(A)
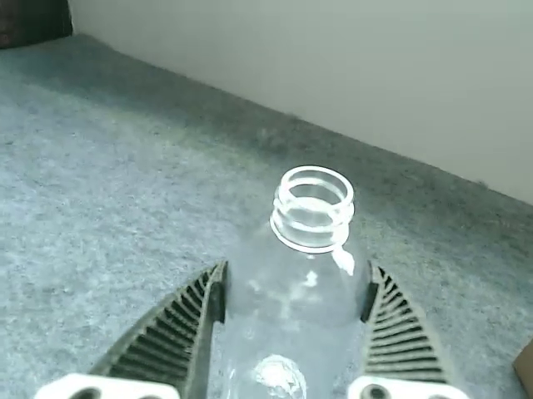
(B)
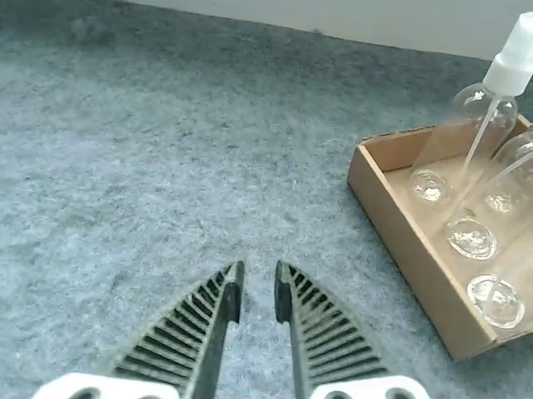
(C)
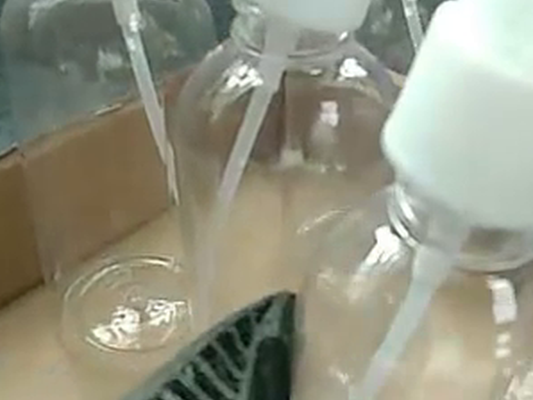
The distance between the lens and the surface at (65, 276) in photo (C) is 0.21 m.
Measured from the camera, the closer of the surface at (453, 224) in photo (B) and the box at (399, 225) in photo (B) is the box at (399, 225) in photo (B).
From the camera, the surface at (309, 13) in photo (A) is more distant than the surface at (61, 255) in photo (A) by 0.16 m.
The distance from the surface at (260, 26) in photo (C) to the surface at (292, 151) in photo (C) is 0.02 m.
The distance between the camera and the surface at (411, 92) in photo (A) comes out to 0.43 m.
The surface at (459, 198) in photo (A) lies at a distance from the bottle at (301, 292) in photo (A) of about 0.36 m.
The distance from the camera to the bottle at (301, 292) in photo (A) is 0.10 m.
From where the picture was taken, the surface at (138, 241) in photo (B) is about 0.26 m away.
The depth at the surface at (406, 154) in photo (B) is 0.31 m.
